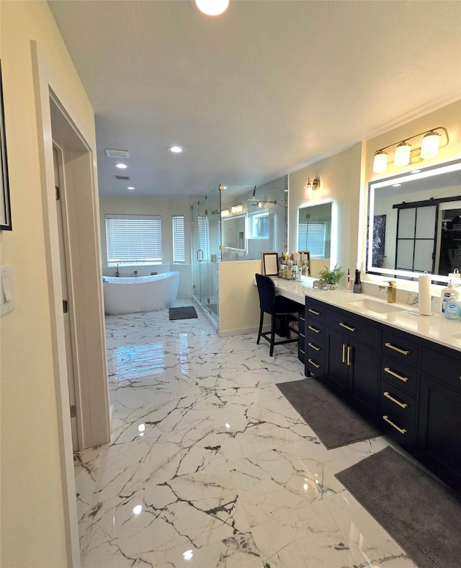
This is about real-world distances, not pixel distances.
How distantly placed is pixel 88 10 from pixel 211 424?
99.8 inches

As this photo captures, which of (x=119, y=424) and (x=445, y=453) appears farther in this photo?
(x=119, y=424)

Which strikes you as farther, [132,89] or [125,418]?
[125,418]

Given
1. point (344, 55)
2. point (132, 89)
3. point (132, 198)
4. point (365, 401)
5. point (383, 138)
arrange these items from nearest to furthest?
point (344, 55) → point (132, 89) → point (365, 401) → point (383, 138) → point (132, 198)

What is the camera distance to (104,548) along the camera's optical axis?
131cm

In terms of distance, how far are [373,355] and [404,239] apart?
1.10 metres

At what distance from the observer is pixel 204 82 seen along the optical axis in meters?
1.73

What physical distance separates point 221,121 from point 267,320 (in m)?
2.90

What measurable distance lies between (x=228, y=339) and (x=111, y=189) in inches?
142

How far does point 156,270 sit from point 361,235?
4.81 metres

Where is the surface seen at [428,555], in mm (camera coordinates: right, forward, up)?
(908, 1271, -1241)

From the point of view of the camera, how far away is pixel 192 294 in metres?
6.80

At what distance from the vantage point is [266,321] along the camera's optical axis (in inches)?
172

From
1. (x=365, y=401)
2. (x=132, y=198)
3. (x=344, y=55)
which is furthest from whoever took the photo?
(x=132, y=198)

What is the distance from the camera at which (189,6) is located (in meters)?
1.19

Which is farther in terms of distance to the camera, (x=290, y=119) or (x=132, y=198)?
(x=132, y=198)

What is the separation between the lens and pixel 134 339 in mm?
4094

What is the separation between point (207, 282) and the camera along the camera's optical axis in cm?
530

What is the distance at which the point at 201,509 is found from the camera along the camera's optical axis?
4.91 ft

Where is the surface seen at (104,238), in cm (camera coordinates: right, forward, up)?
(-277, 612, 101)

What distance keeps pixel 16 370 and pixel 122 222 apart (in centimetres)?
599

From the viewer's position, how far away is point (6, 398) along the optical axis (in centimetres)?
69

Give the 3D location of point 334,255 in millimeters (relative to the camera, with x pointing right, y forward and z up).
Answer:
(1250, 3332, 342)
